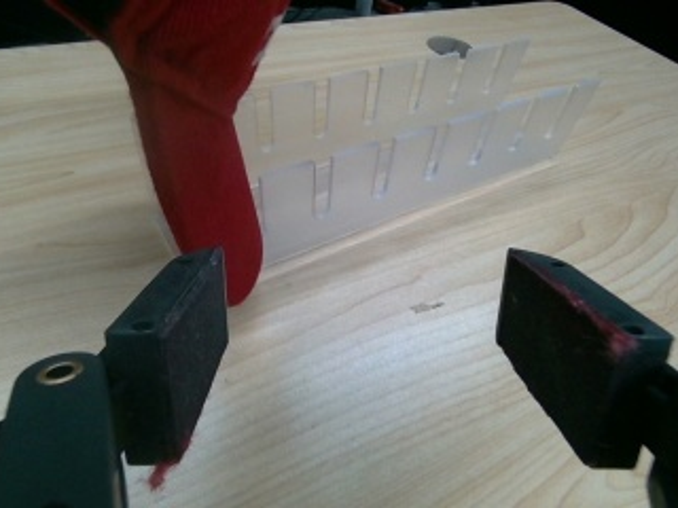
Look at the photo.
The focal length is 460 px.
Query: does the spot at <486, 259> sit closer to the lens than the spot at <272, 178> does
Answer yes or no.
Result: no
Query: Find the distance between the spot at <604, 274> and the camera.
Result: 33.1 centimeters
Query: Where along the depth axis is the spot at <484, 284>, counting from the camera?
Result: 31.0 centimeters
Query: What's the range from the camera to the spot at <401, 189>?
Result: 31.2 centimeters
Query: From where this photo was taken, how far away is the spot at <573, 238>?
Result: 35.2 centimeters
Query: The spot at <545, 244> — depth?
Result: 34.4 centimeters
